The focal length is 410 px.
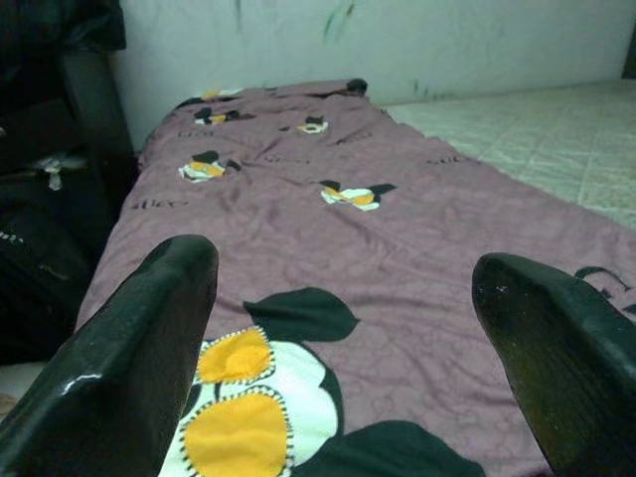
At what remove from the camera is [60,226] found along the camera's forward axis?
1.001 m

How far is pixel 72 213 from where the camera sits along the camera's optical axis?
1.015 m

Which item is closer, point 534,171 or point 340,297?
point 340,297

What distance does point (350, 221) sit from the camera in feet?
1.818

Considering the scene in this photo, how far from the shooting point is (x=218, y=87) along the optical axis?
129.8 centimetres

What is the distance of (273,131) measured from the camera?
1010 mm

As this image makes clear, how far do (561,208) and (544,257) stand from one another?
133 mm

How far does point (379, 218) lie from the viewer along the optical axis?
55.8 cm

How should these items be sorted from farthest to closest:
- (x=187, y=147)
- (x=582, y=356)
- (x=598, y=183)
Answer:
(x=187, y=147) → (x=598, y=183) → (x=582, y=356)

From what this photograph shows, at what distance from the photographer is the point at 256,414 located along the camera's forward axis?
10.98 inches

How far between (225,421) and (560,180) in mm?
683

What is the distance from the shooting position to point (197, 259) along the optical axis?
0.089 metres

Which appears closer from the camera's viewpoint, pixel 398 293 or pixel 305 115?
pixel 398 293

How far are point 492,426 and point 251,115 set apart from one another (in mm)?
1056

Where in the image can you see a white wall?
(397, 40)

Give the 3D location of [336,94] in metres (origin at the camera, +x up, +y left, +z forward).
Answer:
(0.445, -0.058, 1.265)

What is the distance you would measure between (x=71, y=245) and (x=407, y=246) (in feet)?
2.825

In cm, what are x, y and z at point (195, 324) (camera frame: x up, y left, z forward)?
(-1.9, 2.6, 8.6)
